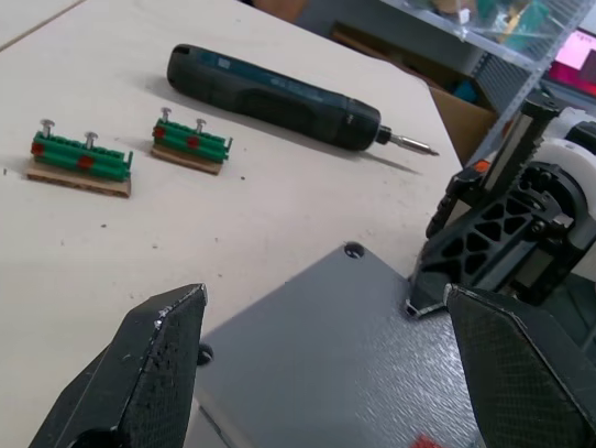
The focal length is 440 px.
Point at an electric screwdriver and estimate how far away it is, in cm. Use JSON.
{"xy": [275, 98], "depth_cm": 32.8}
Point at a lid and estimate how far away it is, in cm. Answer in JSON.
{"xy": [351, 364], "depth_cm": 12.5}
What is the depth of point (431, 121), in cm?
50.9
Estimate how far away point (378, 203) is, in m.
0.33
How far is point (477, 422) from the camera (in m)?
0.08
